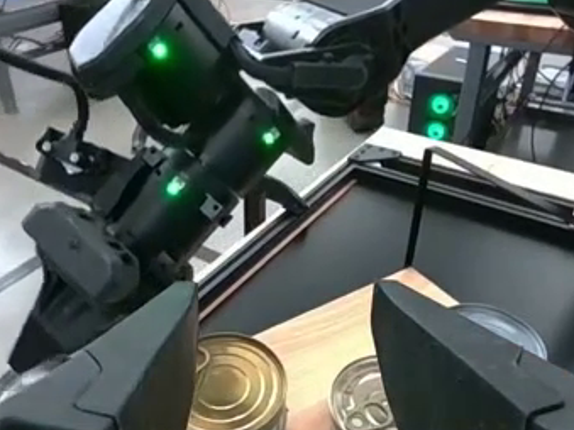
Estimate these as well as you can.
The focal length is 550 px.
Checking: how far is the surface at (151,187) from my camera right now? Answer in a sentence.
=> Its depth is about 30.9 cm.
Could you estimate how far the surface at (146,263) is from the camera? Tell me briefly.
=> Roughly 30.9 cm from the viewpoint.
Need depth of the surface at (298,283) from the camera. Tell me briefly.
=> Roughly 61.4 cm.
I'd like the distance from the camera to the surface at (507,266). Tell me briefly.
=> 64.1 cm from the camera.
Give me the depth of the surface at (87,278). Answer in a sentence.
=> The camera is 24.4 cm from the surface at (87,278).
Can you tell how far the surface at (259,266) is from the camera? Answer in a sentence.
=> Its depth is about 64.0 cm.
What's the depth to the surface at (48,46)? Answer in a sentence.
=> I'd say 384.2 cm.
Checking: how far is the surface at (507,266) from the surface at (146,263)? Tell me briefly.
=> 46.8 cm or so.
